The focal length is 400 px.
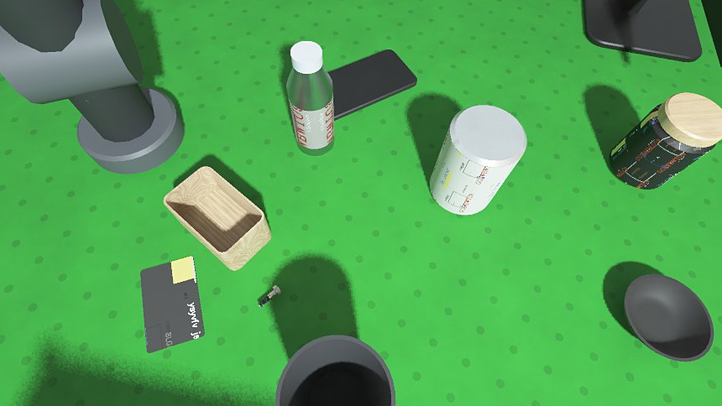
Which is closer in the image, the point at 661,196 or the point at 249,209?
the point at 249,209

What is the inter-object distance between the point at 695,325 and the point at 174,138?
592 millimetres

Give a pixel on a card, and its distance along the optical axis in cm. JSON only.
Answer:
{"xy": [170, 304], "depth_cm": 39.8}

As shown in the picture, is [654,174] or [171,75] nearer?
[654,174]

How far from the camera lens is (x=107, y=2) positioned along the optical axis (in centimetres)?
35.8

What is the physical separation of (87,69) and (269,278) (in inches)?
9.96

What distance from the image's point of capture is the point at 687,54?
585mm

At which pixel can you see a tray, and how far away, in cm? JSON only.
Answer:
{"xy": [219, 217], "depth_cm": 44.2}

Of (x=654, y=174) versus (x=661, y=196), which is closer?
(x=654, y=174)

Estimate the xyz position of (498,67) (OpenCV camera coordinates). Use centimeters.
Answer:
(19.8, -19.5, 57.1)

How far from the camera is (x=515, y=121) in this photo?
385mm

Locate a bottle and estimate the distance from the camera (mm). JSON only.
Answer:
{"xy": [311, 100], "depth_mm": 401}

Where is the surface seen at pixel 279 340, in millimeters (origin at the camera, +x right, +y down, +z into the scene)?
(-79, 135, 387)

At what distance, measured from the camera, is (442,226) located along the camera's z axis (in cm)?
45.1

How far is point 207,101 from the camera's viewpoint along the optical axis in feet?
1.710

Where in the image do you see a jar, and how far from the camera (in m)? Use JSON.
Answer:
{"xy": [668, 140], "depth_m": 0.414}

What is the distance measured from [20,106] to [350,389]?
53.5cm

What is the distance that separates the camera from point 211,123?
0.505 metres

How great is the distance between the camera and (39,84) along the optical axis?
0.344 m

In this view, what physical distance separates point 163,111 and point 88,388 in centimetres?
29.6

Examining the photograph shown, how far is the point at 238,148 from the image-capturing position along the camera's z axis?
48.9cm
